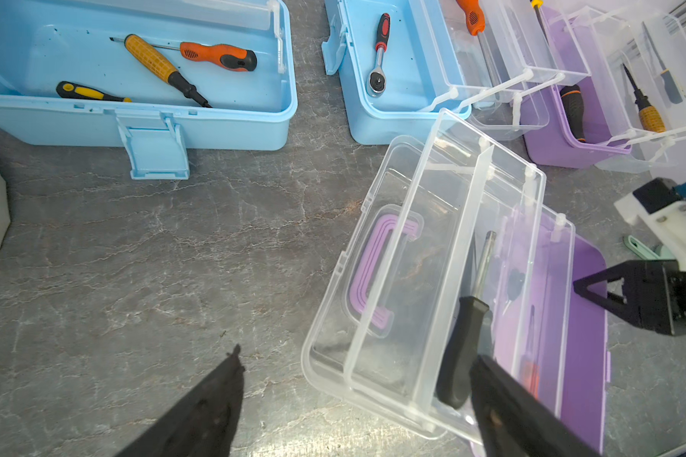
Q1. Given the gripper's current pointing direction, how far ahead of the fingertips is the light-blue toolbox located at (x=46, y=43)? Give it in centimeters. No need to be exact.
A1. That'd be 27 cm.

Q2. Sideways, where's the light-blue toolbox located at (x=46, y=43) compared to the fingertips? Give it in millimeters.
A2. Around 329 mm left.

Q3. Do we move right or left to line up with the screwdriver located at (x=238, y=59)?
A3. Pretty sure it's left.

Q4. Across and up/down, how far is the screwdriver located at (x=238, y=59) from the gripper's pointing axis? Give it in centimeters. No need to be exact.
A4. You'd move 14 cm left and 12 cm up.

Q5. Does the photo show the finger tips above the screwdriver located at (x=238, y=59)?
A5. No.

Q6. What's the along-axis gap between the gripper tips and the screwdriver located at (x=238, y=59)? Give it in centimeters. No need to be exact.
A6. The screwdriver located at (x=238, y=59) is 31 cm ahead.

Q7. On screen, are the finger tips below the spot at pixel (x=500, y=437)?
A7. No.

